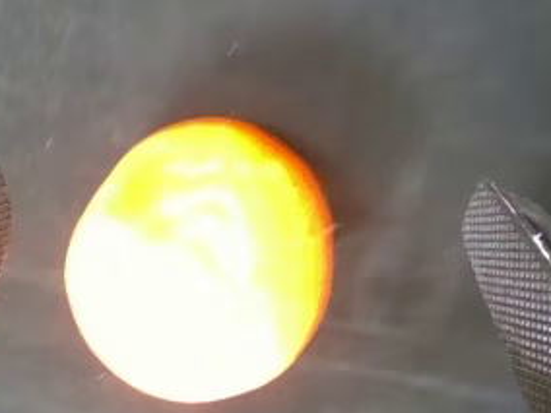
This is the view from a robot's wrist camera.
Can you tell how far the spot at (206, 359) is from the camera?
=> 161 mm.
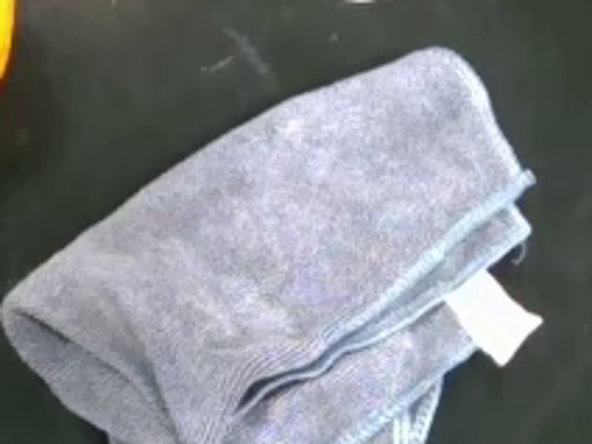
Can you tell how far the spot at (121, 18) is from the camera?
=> 319 mm.
